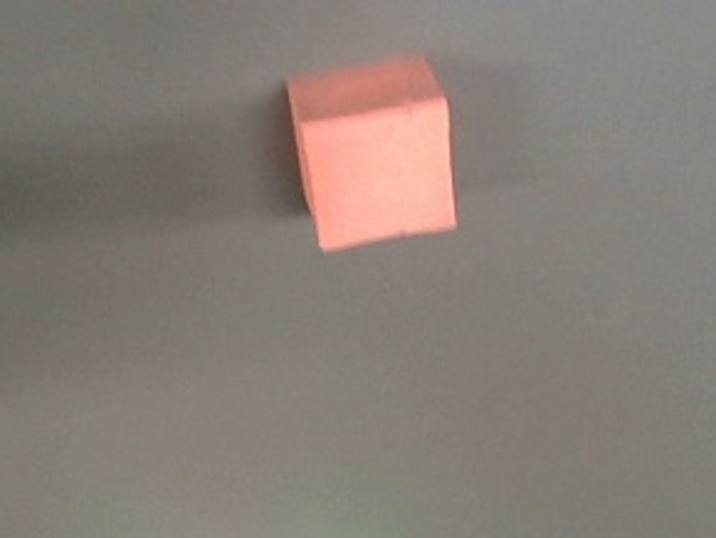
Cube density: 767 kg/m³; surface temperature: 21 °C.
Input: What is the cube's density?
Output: 767 kg/m³
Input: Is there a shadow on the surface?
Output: Yes, there is a shadow on the surface.
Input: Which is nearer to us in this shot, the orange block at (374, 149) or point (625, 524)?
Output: the orange block at (374, 149)
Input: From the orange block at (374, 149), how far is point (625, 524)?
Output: approx. 13.6 in
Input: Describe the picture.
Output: A pinkish-orange cube sits on a plain grey surface, with soft shadows beside it.
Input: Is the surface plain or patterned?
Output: The grey surface is plain, with no pattern on it.
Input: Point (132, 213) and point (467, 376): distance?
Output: approx. 8.2 in
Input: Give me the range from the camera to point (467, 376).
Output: approx. 21.4 in
